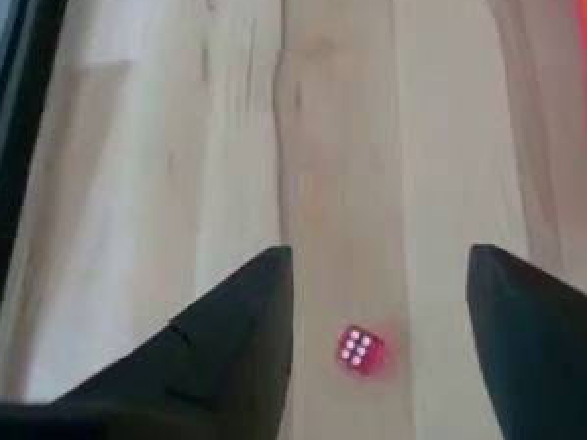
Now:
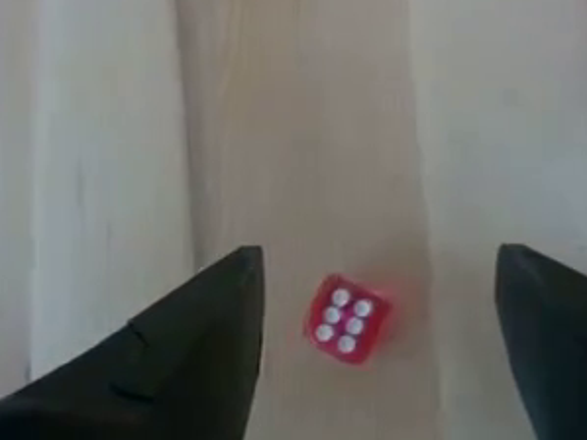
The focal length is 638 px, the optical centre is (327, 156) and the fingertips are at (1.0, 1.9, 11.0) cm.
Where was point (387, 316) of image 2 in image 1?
[382, 348]
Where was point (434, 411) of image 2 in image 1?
[408, 407]
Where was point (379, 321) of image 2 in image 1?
[377, 349]
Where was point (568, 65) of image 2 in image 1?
[491, 218]
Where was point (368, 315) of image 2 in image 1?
[369, 344]
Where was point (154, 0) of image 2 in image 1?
[266, 177]
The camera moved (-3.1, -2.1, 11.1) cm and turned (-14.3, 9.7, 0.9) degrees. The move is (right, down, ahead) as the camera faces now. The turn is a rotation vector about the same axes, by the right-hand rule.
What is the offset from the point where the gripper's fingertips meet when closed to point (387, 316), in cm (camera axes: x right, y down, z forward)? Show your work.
Match in image 1: (382, 348)
Lens distortion: small
Corrected for the turn = (382, 348) rotated by (14.3, -9.7, -0.9) degrees = (275, 183)
Parallax in y = 183 − 316 = -133 px
Pixels from centre = 183 − 156 = 27 px
Depth = (focal length × move down − pixels from centre × move ahead) / parallax = (638 × (-2.1) − 27 × 11.1) / (-133) = (-1339.8 − 299.7) / (-133) = -1639.5 / (-133) = 12.3 cm
Right of the camera = (x − centre x) × depth / focal length = (387 − 327) × 12.3 / 638 = 1.2 cm
Down from the camera = (y − centre y) × depth / focal length = (316 − 156) × 12.3 / 638 = 3.1 cm
Offset = (right, down, depth) − fingertips = (1.2, 3.1, 12.3) − (1.0, 1.9, 11.0) = (0.2, 1.2, 1.3) cm
Would closing now pinch that exact spot? maybe
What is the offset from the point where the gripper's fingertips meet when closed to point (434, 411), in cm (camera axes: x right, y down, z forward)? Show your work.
Match in image 1: (408, 407)
Lens distortion: small
Corrected for the turn = (408, 407) rotated by (14.3, -9.7, -0.9) degrees = (300, 235)
Parallax in y = 235 − 411 = -176 px
Pixels from centre = 235 − 156 = 79 px
Depth = (focal length × move down − pixels from centre × move ahead) / parallax = (638 × (-2.1) − 79 × 11.1) / (-176) = (-1339.8 − 876.9) / (-176) = -2216.7 / (-176) = 12.6 cm
Right of the camera = (x − centre x) × depth / focal length = (434 − 327) × 12.6 / 638 = 2.1 cm
Down from the camera = (y − centre y) × depth / focal length = (411 − 156) × 12.6 / 638 = 5.0 cm
Offset = (right, down, depth) − fingertips = (2.1, 5.0, 12.6) − (1.0, 1.9, 11.0) = (1.1, 3.1, 1.6) cm
Would closing now pinch that exact spot? no
